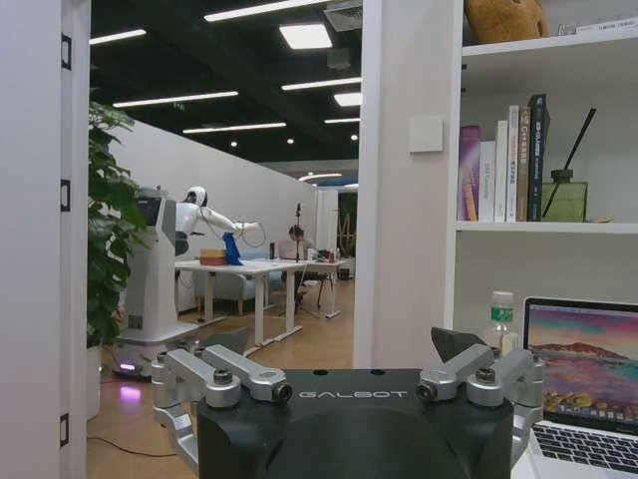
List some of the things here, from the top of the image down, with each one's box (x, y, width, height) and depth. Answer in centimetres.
1. book: [527, 94, 23, 128]; 78.2 cm
2. green potted plant: [87, 102, 58, 317]; 213.3 cm
3. book: [505, 105, 14, 118]; 79.7 cm
4. book: [516, 107, 15, 115]; 79.1 cm
5. white light switch: [409, 116, 35, 37]; 103.8 cm
6. book: [494, 121, 14, 102]; 80.3 cm
7. book: [458, 126, 22, 96]; 83.2 cm
8. book: [478, 142, 18, 81]; 82.0 cm
9. green glass diffuser bottle: [541, 169, 47, 54]; 82.5 cm
10. silver laptop: [278, 240, 26, 19]; 488.1 cm
11. brown box: [199, 248, 28, 17]; 354.9 cm
12. clear plastic bottle: [483, 291, 35, 66]; 76.9 cm
13. silver laptop: [523, 298, 115, 181]; 63.0 cm

